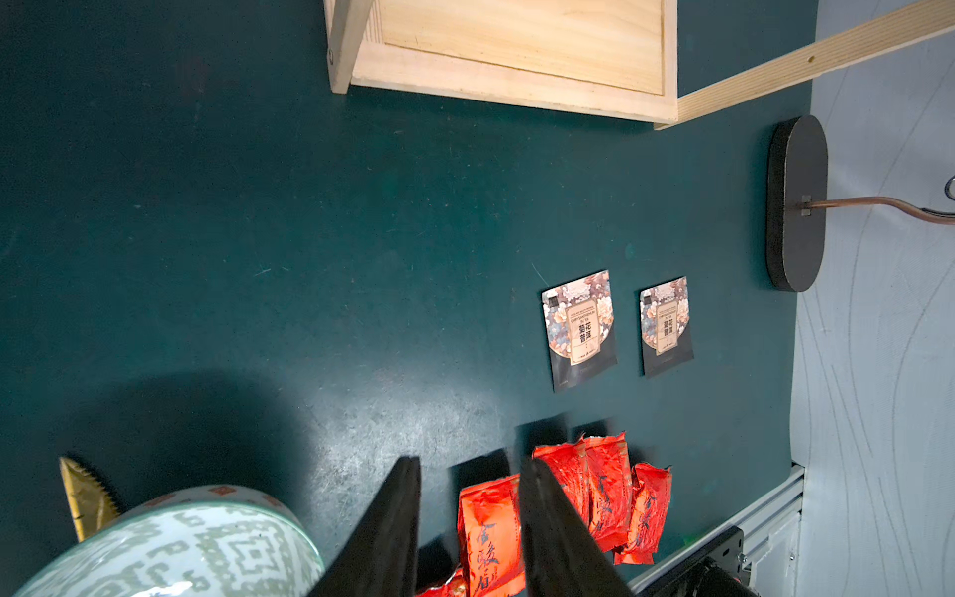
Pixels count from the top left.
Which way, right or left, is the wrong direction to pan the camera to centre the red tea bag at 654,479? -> left
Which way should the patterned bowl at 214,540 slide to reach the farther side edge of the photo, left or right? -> right
